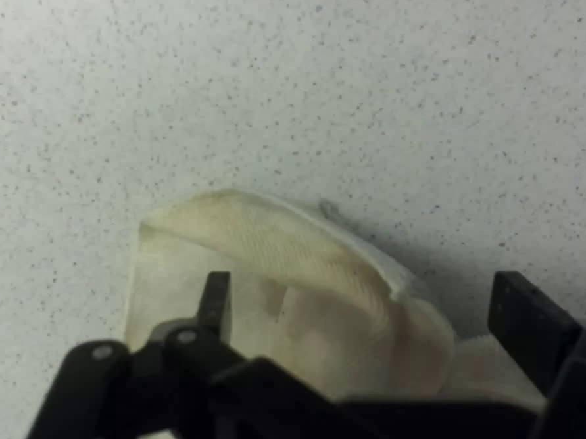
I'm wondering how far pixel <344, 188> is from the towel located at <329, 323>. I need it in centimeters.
6.1 centimeters

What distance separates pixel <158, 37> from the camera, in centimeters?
21.2 centimeters

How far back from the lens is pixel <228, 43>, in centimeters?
21.2 centimeters

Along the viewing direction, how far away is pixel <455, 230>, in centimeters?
22.7 centimeters

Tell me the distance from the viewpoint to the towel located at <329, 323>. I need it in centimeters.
21.2 centimeters

